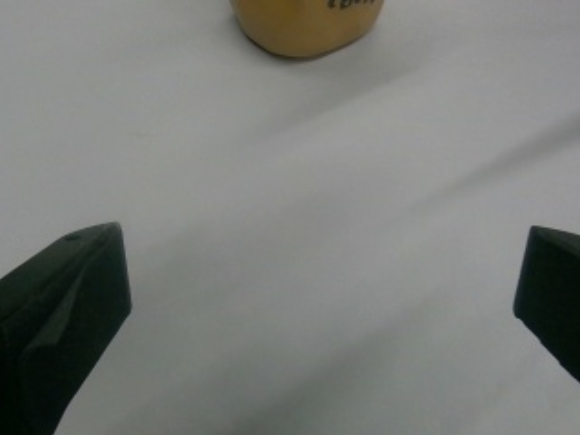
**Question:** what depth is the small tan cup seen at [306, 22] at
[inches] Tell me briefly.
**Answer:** Around 7.2 inches.

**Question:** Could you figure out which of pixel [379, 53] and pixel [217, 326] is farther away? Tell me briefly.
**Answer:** Pixel [379, 53] is further away.

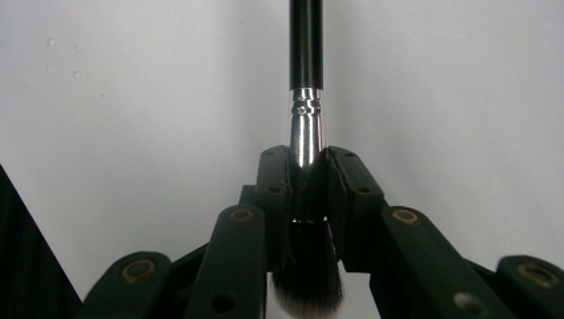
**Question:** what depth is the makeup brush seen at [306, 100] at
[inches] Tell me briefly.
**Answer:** Around 3.7 inches.

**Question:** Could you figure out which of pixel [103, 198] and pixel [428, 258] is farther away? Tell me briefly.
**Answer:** Pixel [103, 198] is further away.

